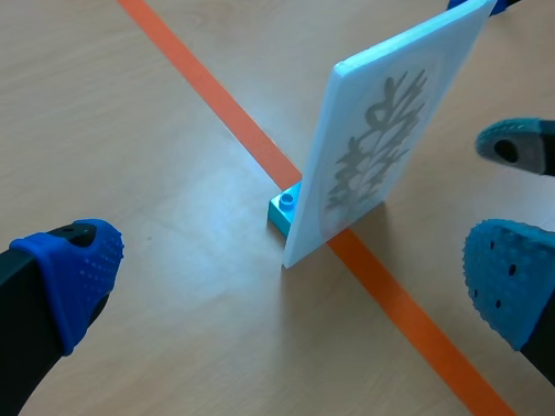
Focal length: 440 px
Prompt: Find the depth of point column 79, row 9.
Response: 35 cm.

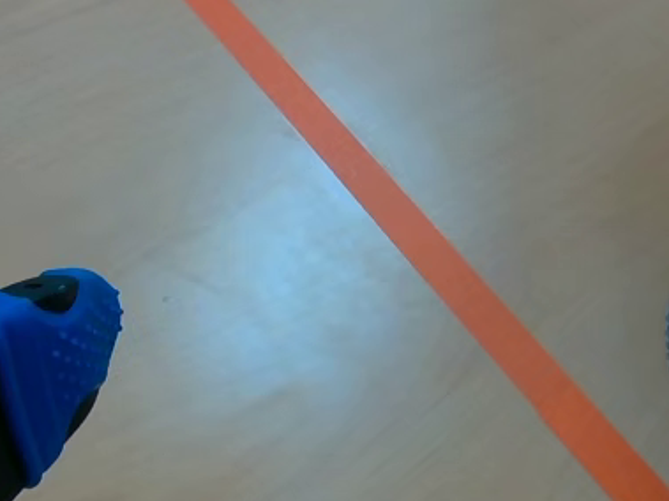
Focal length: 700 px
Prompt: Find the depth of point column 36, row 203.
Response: 28 cm.

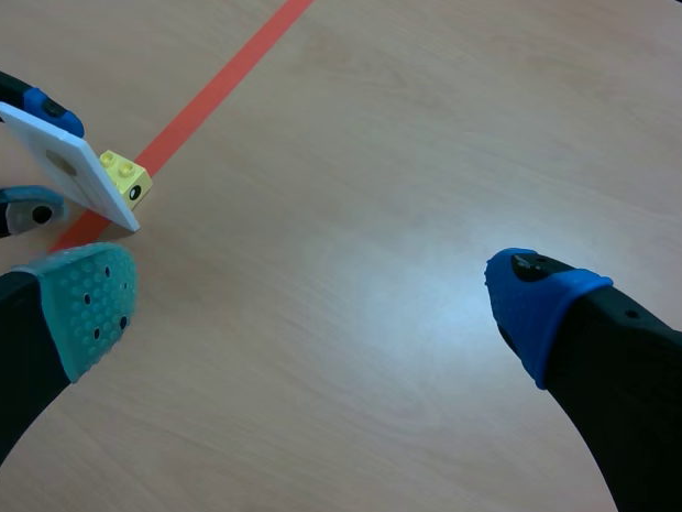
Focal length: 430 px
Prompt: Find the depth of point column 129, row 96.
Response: 35 cm.

